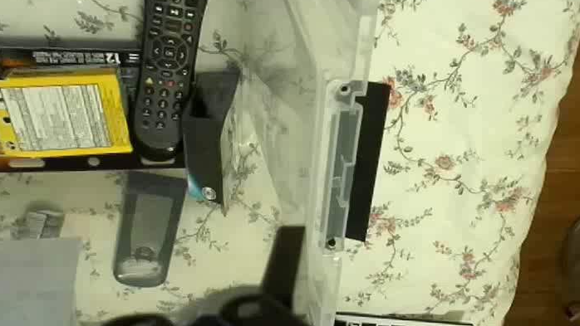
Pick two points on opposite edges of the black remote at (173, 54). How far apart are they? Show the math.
Physical size ≈ 4.5 cm
Edges: (142, 51), (195, 57)
Apparent size = √((195 − 142)² + (57 − 51)²) = 53 px
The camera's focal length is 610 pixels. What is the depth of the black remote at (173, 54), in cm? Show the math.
Depth = focal length × physical size / apparent size = 610 × 4.5 / 53 = 51.8 cm
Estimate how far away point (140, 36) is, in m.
0.559
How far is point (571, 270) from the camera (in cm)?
209.5
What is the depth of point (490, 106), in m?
0.669
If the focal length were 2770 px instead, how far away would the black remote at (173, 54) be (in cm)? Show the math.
Depth = focal length × physical size / apparent size = 2770 × 4.5 / 53 = 235.2 cm
